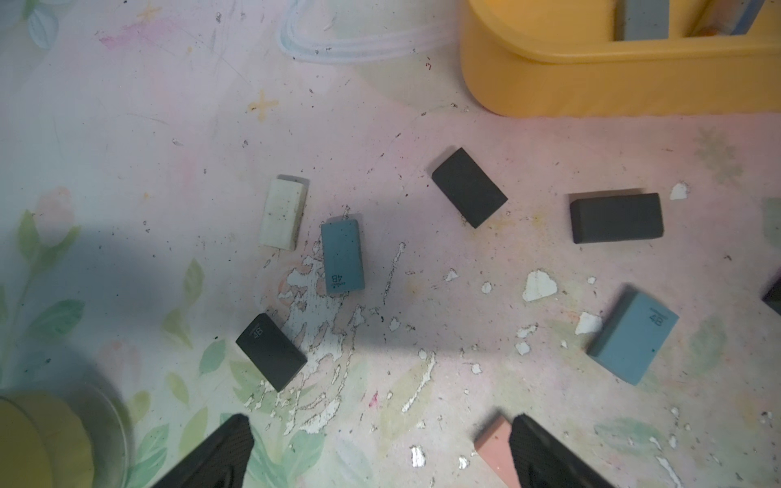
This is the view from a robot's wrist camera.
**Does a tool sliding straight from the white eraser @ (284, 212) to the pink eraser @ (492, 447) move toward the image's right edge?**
Yes

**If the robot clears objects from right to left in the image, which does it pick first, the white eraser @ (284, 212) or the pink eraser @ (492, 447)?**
The pink eraser

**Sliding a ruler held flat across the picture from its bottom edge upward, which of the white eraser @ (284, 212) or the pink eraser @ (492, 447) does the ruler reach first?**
The pink eraser

